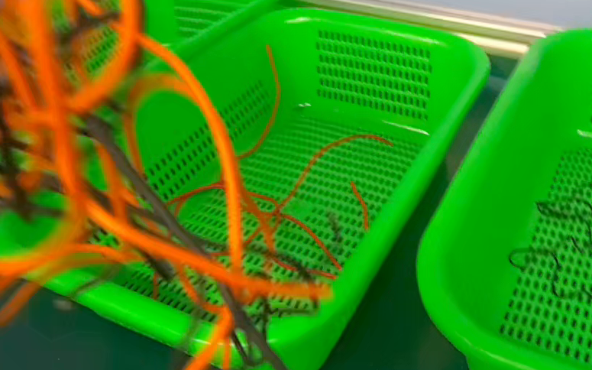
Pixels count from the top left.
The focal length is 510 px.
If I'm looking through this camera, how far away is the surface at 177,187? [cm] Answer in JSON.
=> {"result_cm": 52.4}
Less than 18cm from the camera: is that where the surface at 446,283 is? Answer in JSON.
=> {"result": false}
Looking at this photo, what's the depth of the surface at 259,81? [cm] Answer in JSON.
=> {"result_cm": 59.5}
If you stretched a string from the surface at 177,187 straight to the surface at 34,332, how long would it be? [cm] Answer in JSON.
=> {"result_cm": 16.5}
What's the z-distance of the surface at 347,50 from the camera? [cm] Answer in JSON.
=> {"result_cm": 56.0}
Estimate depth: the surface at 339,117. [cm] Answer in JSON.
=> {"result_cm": 59.3}
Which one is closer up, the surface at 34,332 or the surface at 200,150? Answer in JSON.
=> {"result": "surface at 34,332"}
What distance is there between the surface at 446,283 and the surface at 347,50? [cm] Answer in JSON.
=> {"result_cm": 33.6}
